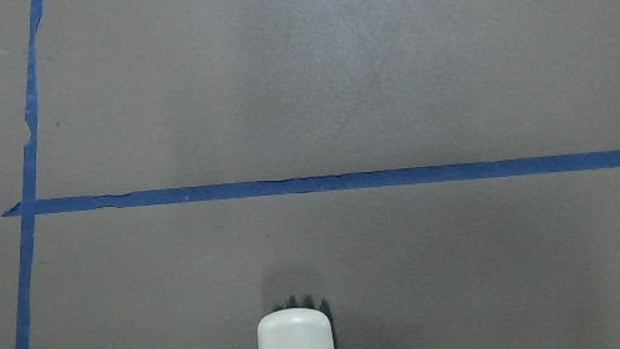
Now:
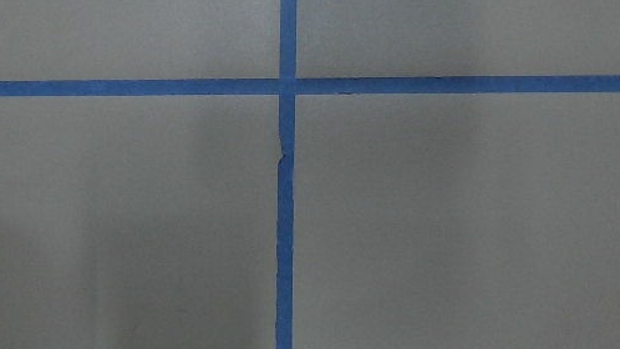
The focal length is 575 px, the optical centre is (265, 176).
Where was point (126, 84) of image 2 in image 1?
[486, 167]
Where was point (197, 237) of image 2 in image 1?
[595, 328]
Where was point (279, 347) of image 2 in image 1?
out of view
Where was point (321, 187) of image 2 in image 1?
out of view
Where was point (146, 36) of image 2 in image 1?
[500, 118]
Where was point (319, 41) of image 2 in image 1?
out of view
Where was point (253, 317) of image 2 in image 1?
out of view
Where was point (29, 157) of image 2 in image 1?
[387, 252]
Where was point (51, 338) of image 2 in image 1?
out of view
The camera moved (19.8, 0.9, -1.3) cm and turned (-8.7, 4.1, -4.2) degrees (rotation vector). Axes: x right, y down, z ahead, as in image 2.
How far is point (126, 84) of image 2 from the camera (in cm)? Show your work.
Same point in image 1: (486, 167)
Lens distortion: small
Corrected for the turn = (486, 167) rotated by (8.7, -4.1, 4.2) degrees = (445, 95)
Disparity in x = 445 − 126 = 319 px
Pixels from centre = 445 − 265 = 180 px
Depth = (focal length × move right − pixels from centre × move ahead) ÷ disparity = (575 × 19.8 − 180 × (-1.3)) ÷ 319 = (11385 − (-234)) ÷ 319 = 11619 ÷ 319 = 36.4 cm
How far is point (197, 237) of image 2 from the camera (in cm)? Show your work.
Same point in image 1: (595, 328)
Lens distortion: small
Corrected for the turn = (595, 328) rotated by (8.7, -4.1, 4.2) degrees = (526, 254)
Disparity in x = 526 − 197 = 329 px
Pixels from centre = 526 − 265 = 261 px
Depth = (focal length × move right − pixels from centre × move ahead) ÷ disparity = (575 × 19.8 − 261 × (-1.3)) ÷ 329 = (11385 − (-339.3)) ÷ 329 = 11724.3 ÷ 329 = 35.6 cm
